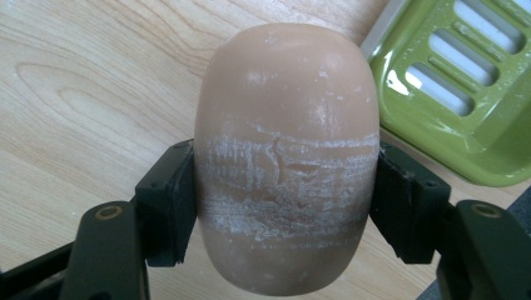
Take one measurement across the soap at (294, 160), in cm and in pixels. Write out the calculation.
True size ~ 5.3 cm
Edges: (194, 160), (376, 160)
Size in pixels = 376 - 194 = 182 px
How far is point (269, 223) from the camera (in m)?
0.074
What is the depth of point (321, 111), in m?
0.066
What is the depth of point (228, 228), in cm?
7.7
